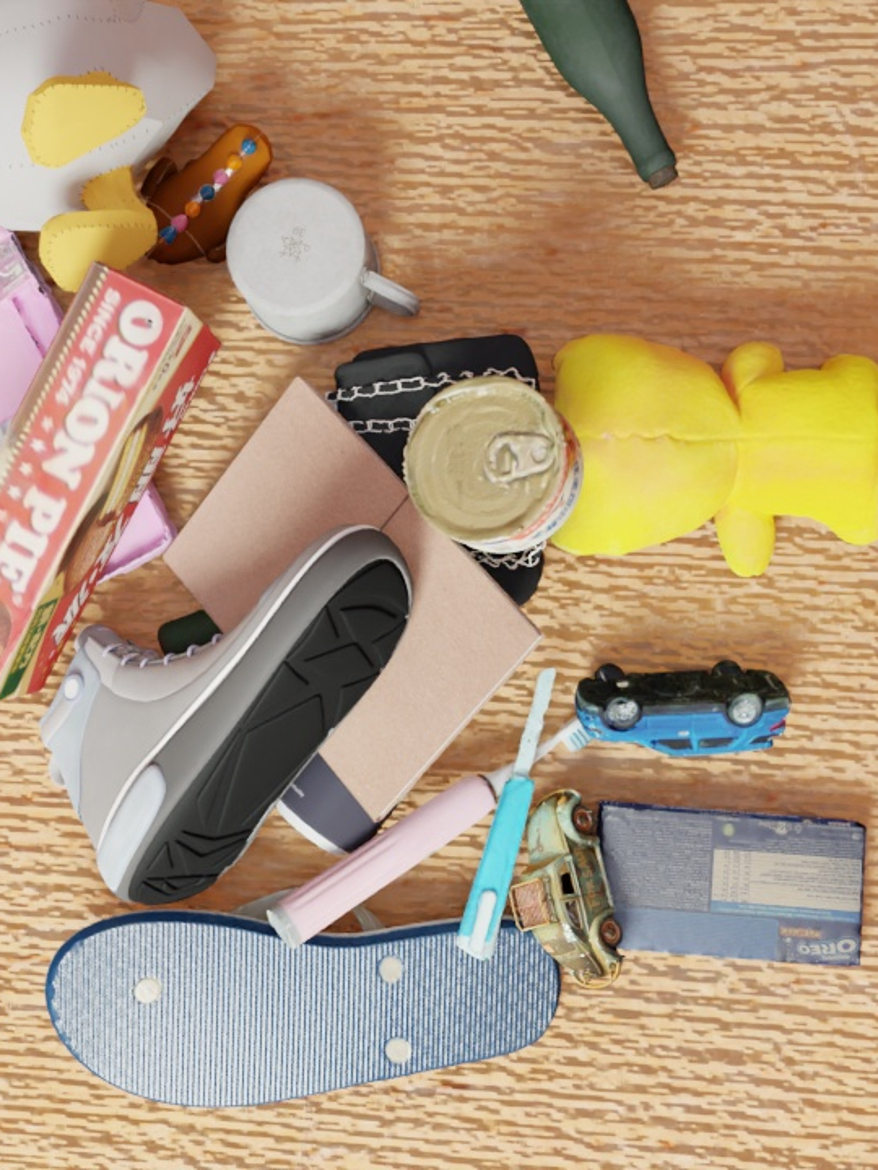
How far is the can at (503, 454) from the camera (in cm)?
76.2
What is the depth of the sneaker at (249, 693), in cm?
82.2
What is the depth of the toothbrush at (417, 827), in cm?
84.4
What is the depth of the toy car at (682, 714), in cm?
84.7
